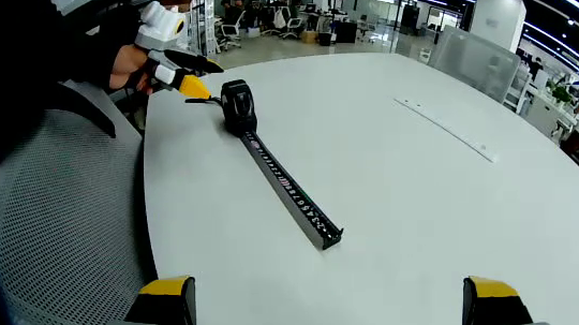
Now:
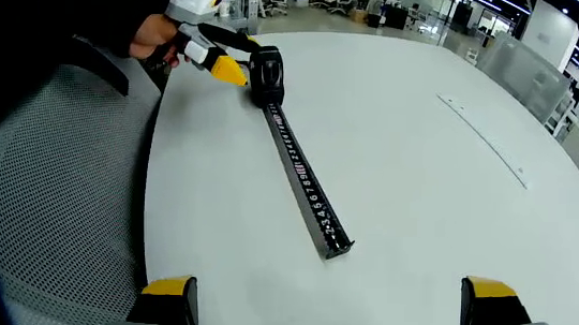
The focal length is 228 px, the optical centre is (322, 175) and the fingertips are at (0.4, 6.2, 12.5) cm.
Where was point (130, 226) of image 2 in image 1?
[137, 254]
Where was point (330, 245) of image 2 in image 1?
[324, 237]
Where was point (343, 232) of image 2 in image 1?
[332, 224]
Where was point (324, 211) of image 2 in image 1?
[312, 211]
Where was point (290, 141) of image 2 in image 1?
[270, 160]
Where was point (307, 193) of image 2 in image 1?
[294, 200]
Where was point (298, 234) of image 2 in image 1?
[291, 233]
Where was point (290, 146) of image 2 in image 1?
[271, 165]
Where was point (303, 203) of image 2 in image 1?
[293, 207]
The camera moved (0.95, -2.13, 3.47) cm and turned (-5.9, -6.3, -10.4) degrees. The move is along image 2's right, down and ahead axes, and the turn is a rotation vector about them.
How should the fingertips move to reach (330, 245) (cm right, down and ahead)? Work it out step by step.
In image 1: (324, 237)
Lens distortion: small
Corrected for the turn = (324, 237) rotated by (5.9, 6.3, 10.4) degrees = (340, 214)
Shift in y = 214 - 245 = -31 px
Pixels from centre = 214 - 175 = 39 px
Depth = (focal length * move down - pixels from centre * move ahead) / shift = (228 * (-2.13) - 39 * 3.47) / (-31) = (-485.64 - 135.33) / (-31) = -620.97 / (-31) = 20.0 cm
Right of the camera ~ 0.7 cm
Down from the camera ~ 6.4 cm
From the fingertips = (right, down, depth) - fingertips = (0.7, 6.4, 20.0) - (0.4, 6.2, 12.5) = (0.3, 0.2, 7.5) cm
Between the fingers? no
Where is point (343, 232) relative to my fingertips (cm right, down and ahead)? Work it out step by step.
In image 1: (332, 224)
Lens distortion: small
Corrected for the turn = (332, 224) rotated by (5.9, 6.3, 10.4) degrees = (350, 204)
Shift in y = 204 - 232 = -28 px
Pixels from centre = 204 - 175 = 29 px
Depth = (focal length * move down - pixels from centre * move ahead) / shift = (228 * (-2.13) - 29 * 3.47) / (-28) = (-485.64 - 100.63) / (-28) = -586.27 / (-28) = 20.9 cm
Right of the camera ~ 2.0 cm
Down from the camera ~ 5.4 cm
From the fingertips = (right, down, depth) - fingertips = (2.0, 5.4, 20.9) - (0.4, 6.2, 12.5) = (1.6, -0.8, 8.4) cm
Between the fingers? no
